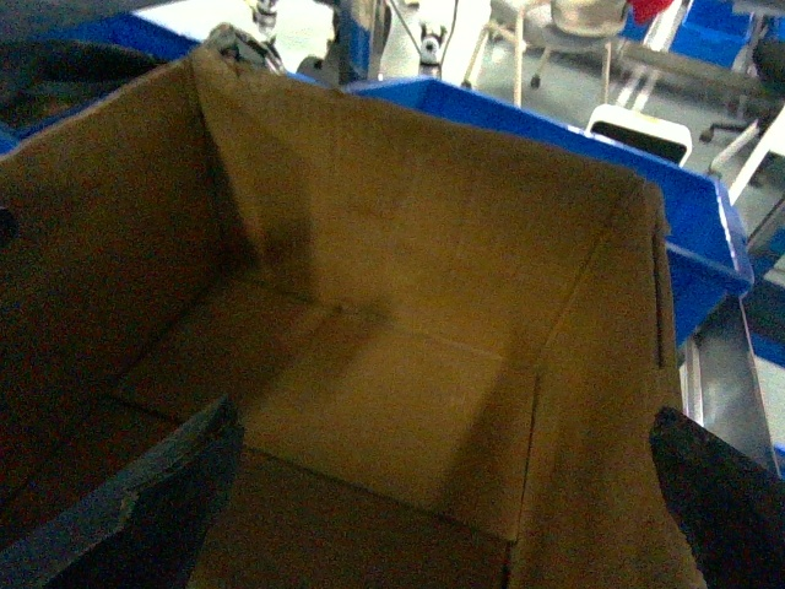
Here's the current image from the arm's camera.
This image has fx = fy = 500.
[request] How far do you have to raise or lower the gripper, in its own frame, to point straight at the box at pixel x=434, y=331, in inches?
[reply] down by 6.4
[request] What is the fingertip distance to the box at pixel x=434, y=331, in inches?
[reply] 12.8
